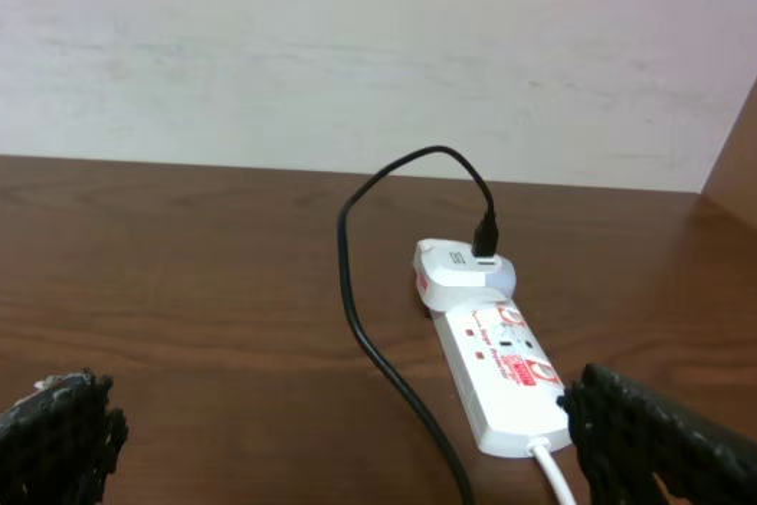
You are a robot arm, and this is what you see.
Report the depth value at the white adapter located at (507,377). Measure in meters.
0.296 m.
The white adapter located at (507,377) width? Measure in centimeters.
6.5 cm.
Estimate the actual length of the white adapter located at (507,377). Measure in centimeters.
15.5 cm.
